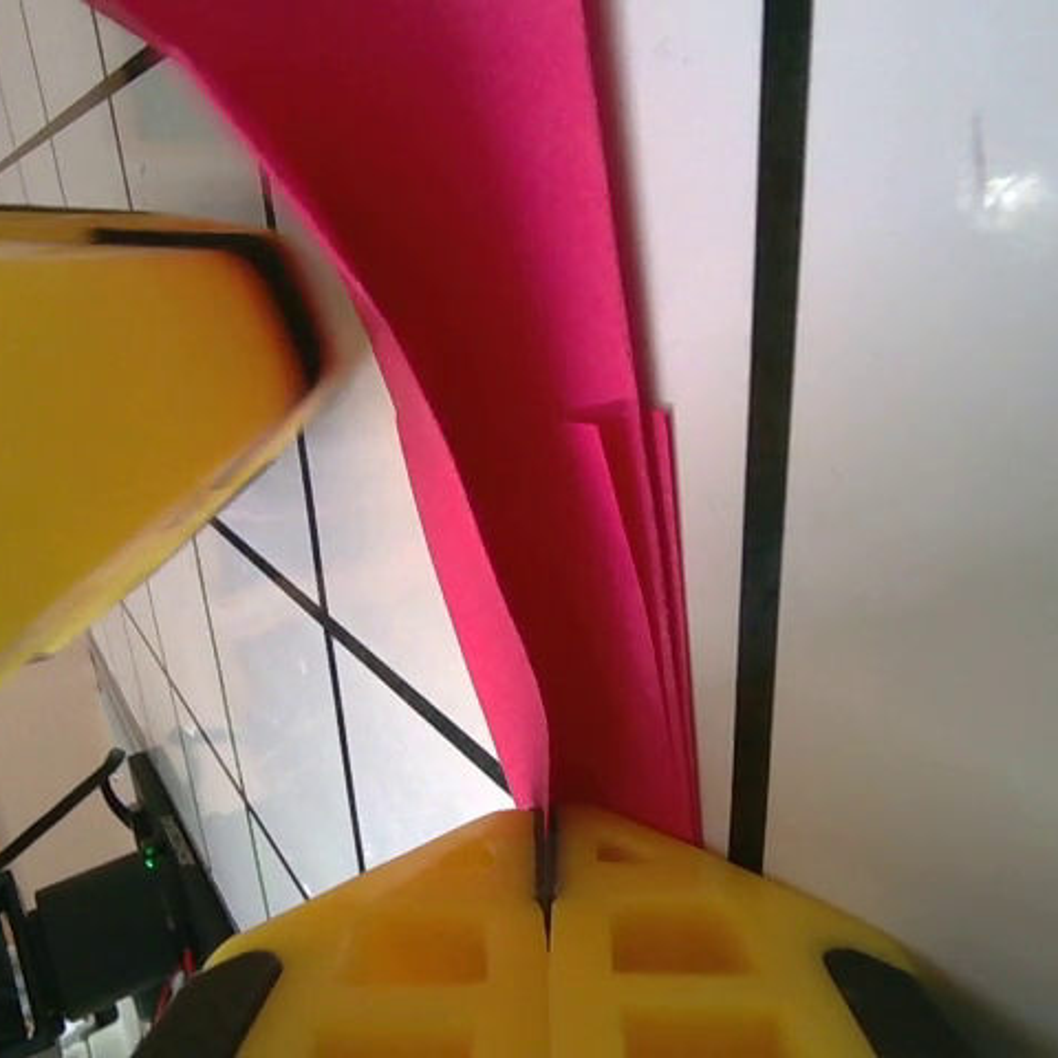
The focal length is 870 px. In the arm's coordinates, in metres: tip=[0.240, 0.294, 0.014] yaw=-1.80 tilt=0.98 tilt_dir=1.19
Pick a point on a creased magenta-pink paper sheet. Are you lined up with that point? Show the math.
Creased magenta-pink paper sheet: at (430, 131)
Going straight down, the gripper lands at: (601, 834)
Offset right in the picture ≈ -0.011 m
Offset up in the picture ≈ 0.071 m
Picture right, in the arm's axes = (cos(yaw), sin(yaw)) = (cos(-1.80), sin(-1.80)) = (-0.227, -0.974)
Picture up, in the arm's axes = (-sin(yaw), cos(yaw)) = (0.974, -0.227)
Move = offset right · picture right + offset up · picture up = -0.011 · (-0.227, -0.974) + 0.071 · (0.974, -0.227) = (0.072, -0.005) m
Target = tip + move = (0.240, 0.294) + (0.072, -0.005) = (0.312, 0.289) m
Distance to move = √(0.072² + (-0.005)²) = 0.072 m
Lined up (within 0.02 m)? 0.072 ≥ 0.02, so no
